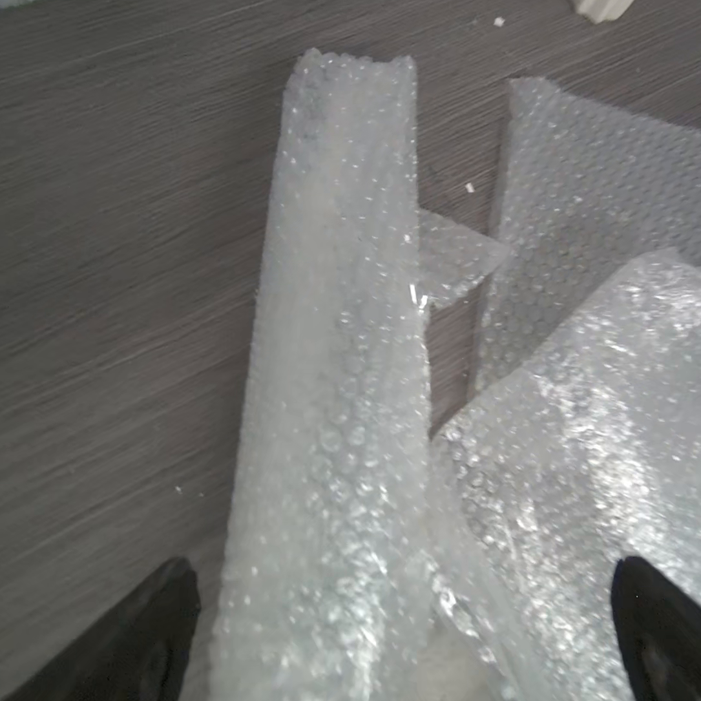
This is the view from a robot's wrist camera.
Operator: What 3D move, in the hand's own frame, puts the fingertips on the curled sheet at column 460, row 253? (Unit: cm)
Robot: It's 3.4 centimetres right, 2.3 centimetres up and 16.0 centimetres forward in the gripper's frame.
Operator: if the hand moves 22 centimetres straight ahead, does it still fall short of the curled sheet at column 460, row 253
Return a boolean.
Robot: False
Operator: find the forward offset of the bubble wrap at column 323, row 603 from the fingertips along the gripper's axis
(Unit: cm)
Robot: I'd say 3.9 centimetres.
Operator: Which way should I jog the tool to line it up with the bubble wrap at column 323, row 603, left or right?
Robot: Pretty sure it's left.
